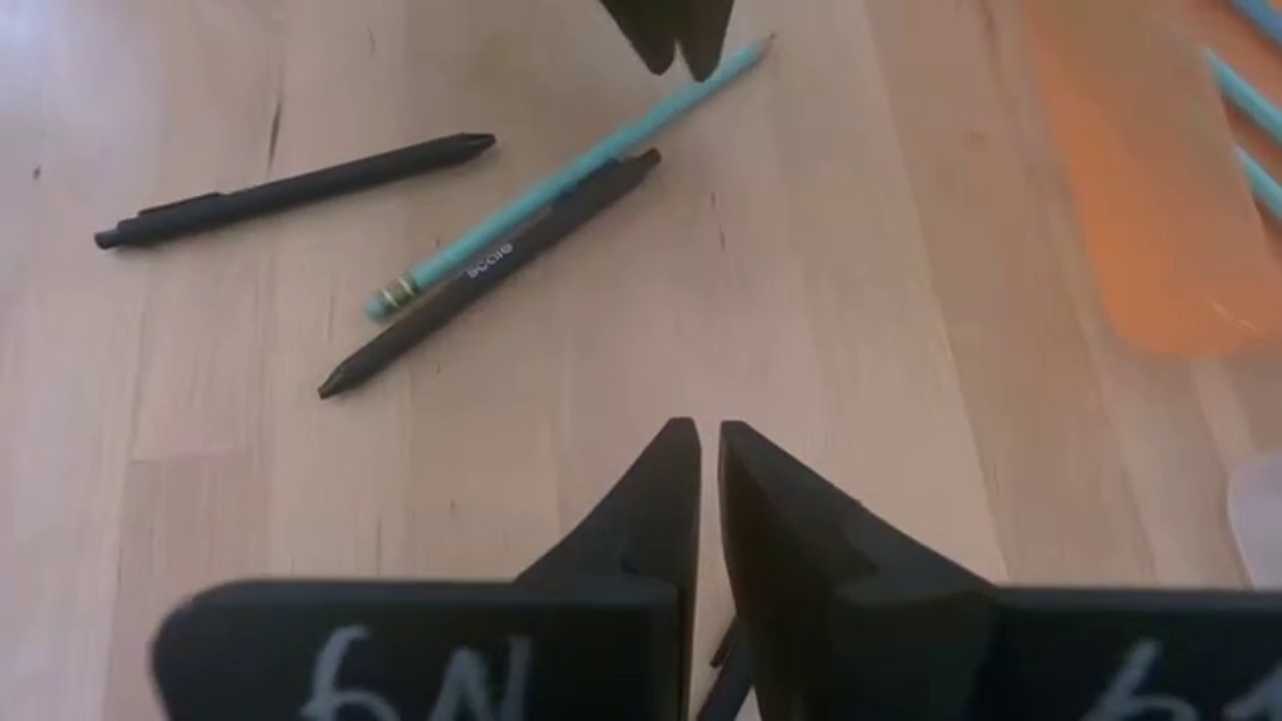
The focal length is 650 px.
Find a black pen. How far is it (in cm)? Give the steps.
Location: (167, 221)
Edge pixels: (97, 240), (492, 136)
Apparent size = √((492 - 97)² + (240 - 136)²) = 408 px
Actual size ≈ 14.6 cm
Depth = focal length × actual size / apparent size = 650 × 14.6 / 408 = 23.3 cm
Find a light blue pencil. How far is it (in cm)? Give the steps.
Location: (633, 133)
Edge pixels: (368, 314), (769, 42)
Apparent size = √((769 - 368)² + (314 - 42)²) = 485 px
Actual size ≈ 19.0 cm
Depth = focal length × actual size / apparent size = 650 × 19.0 / 485 = 25.5 cm
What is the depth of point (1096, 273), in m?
0.238
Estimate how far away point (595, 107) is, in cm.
25.5
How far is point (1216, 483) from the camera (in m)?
0.217
